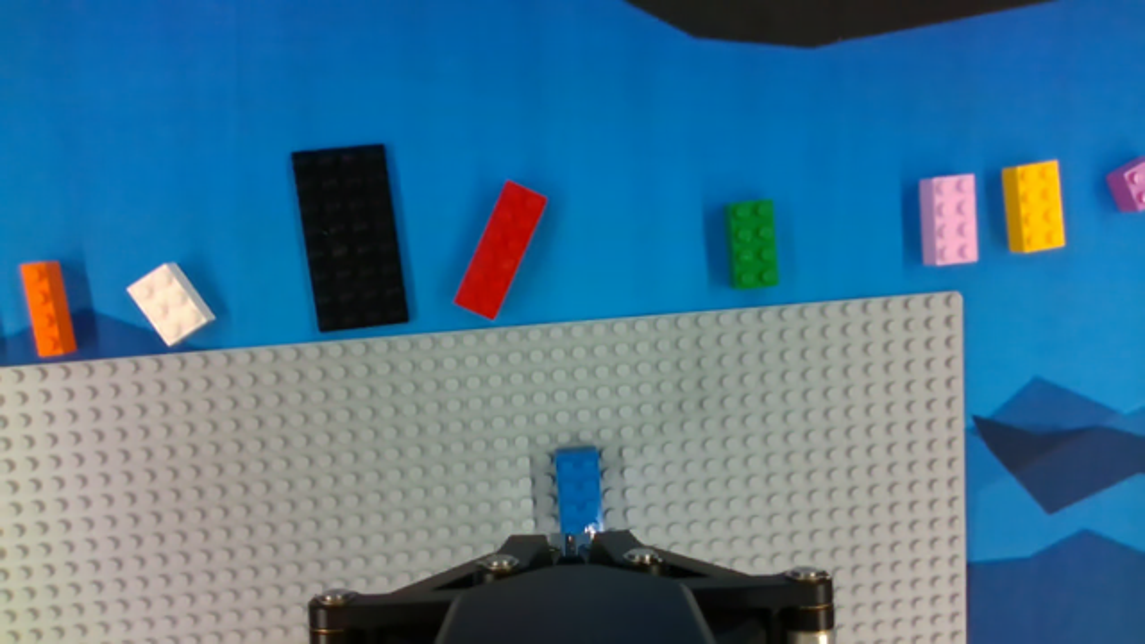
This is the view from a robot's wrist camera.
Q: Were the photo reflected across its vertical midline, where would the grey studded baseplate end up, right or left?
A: Right
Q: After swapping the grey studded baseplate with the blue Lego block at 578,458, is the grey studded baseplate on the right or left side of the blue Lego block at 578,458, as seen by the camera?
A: Right
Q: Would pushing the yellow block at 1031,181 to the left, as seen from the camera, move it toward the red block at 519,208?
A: Yes
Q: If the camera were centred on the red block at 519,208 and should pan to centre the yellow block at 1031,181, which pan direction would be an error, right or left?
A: Left
